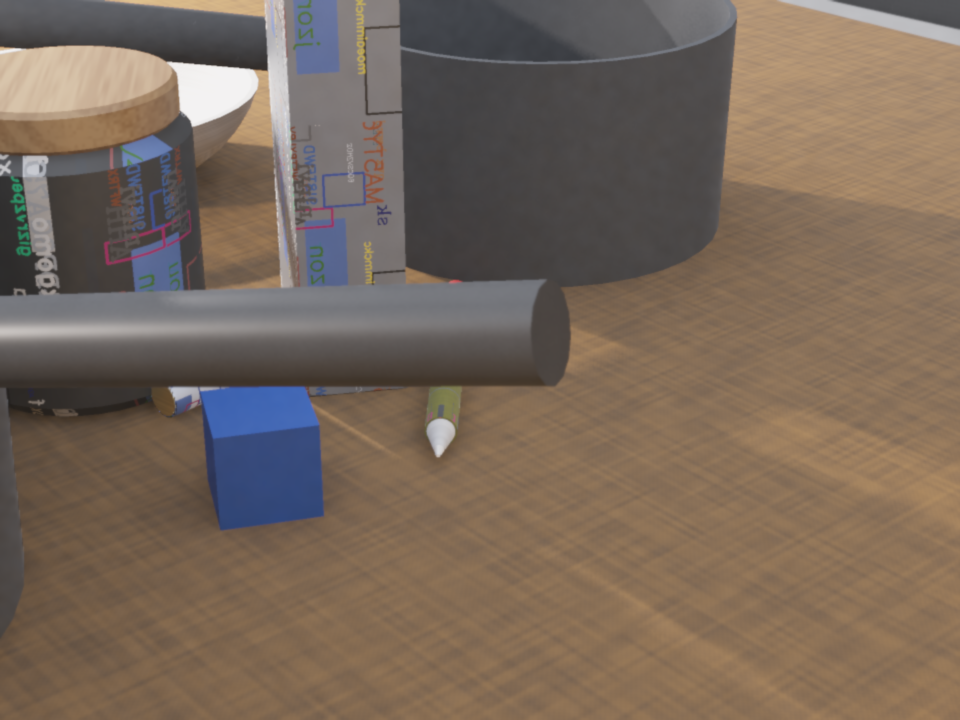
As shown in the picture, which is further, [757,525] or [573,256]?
[573,256]

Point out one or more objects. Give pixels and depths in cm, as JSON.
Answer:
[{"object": "pot", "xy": [506, 129], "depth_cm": 67.5}]

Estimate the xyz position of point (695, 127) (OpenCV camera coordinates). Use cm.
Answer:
(8.8, -9.5, 70.4)

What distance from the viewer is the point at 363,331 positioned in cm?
35.4

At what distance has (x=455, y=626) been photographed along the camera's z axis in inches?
19.29

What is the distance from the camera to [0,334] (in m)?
0.39

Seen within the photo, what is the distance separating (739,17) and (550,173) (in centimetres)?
45.0

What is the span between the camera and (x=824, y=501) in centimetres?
55.2

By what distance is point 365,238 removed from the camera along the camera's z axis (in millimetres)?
595

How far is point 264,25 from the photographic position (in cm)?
69.6

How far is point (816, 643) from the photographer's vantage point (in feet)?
1.58

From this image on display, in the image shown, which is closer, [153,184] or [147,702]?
[147,702]

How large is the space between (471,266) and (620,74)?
0.329ft

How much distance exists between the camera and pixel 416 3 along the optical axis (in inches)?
31.44

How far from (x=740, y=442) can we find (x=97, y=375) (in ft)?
0.88

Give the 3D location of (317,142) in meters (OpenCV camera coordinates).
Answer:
(-0.054, -0.073, 0.577)

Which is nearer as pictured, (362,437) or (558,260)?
(362,437)

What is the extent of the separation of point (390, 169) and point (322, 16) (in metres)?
0.06
